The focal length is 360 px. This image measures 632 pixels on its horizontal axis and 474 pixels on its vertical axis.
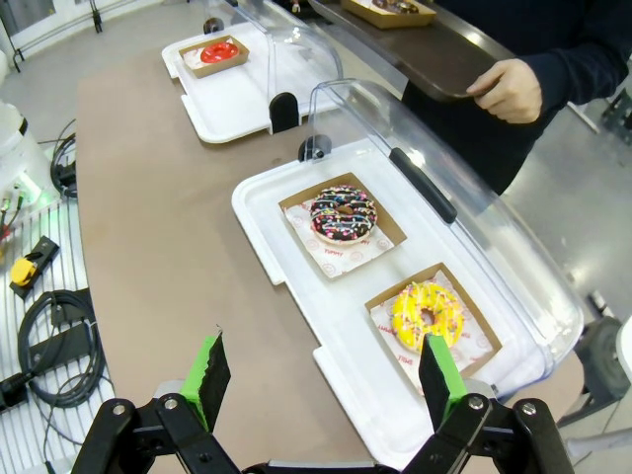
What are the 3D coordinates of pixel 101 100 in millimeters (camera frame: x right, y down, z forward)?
(-515, -346, 697)

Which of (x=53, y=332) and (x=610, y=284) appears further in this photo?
(x=610, y=284)

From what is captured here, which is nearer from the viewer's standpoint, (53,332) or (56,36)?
(53,332)

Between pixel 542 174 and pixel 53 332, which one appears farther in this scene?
pixel 542 174

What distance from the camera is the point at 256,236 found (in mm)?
482

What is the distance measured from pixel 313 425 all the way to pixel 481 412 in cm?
33.6

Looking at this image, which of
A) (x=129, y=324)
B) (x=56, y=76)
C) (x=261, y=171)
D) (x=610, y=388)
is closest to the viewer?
(x=129, y=324)

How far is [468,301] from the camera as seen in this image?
44.1 centimetres

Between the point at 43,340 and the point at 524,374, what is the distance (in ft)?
2.68

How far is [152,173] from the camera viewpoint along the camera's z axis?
574mm

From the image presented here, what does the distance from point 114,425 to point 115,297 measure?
430 mm

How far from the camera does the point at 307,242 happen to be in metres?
0.50

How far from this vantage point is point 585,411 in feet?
3.17

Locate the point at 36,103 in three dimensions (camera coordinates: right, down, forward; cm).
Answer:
(-225.1, -113.8, 206.2)

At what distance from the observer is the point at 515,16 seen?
0.41 m

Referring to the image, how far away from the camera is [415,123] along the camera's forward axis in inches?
15.71

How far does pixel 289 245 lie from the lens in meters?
0.50

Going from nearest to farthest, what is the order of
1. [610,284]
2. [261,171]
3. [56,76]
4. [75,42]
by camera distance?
[261,171] → [610,284] → [56,76] → [75,42]

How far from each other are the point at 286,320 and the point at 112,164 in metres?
0.45

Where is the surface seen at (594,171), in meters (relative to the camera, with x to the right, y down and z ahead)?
(1.992, -0.526, 1.963)

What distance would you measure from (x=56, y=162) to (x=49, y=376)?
546 millimetres

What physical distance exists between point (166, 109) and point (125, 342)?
1.606 feet

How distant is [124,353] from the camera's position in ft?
1.35
